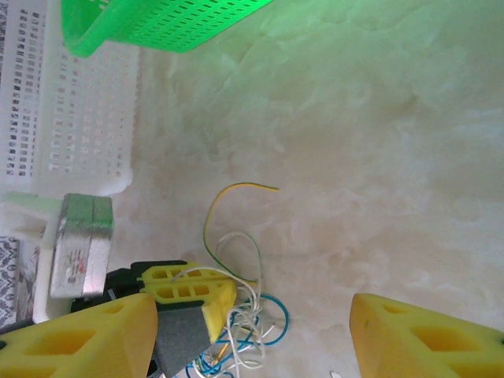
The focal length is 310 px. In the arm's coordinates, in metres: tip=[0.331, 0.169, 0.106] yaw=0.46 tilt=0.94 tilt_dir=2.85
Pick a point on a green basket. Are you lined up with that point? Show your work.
Green basket: pixel (172, 25)
Spot straight below the gripper: (383, 277)
Offset right in the picture ~ -0.125 m
Offset up in the picture ~ 0.179 m
Picture right, in the arm's axes = (cos(yaw), sin(yaw)) = (cos(0.46), sin(0.46)) = (0.896, 0.444)
Picture up, in the arm's axes = (-sin(yaw), cos(yaw)) = (-0.444, 0.896)
Move = offset right * picture right + offset up * picture up = -0.125 * (0.896, 0.444) + 0.179 * (-0.444, 0.896) = (-0.191, 0.105) m
Target = tip + move = (0.331, 0.169) + (-0.191, 0.105) = (0.140, 0.274) m
Distance to move = sqrt((-0.191)**2 + 0.105**2) = 0.218 m
Lined up (within 0.02 m)? 0.218 >= 0.02, so no
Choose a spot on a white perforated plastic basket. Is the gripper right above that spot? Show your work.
White perforated plastic basket: pixel (67, 110)
Spot straight below the gripper: (383, 277)
Offset right in the picture ~ -0.250 m
Offset up in the picture ~ 0.140 m
Picture right, in the arm's axes = (cos(yaw), sin(yaw)) = (cos(0.46), sin(0.46)) = (0.896, 0.444)
Picture up, in the arm's axes = (-sin(yaw), cos(yaw)) = (-0.444, 0.896)
Move = offset right * picture right + offset up * picture up = -0.250 * (0.896, 0.444) + 0.140 * (-0.444, 0.896) = (-0.286, 0.014) m
Target = tip + move = (0.331, 0.169) + (-0.286, 0.014) = (0.045, 0.183) m
Distance to move = sqrt((-0.286)**2 + 0.014**2) = 0.286 m
Lined up (within 0.02 m)? 0.286 >= 0.02, so no
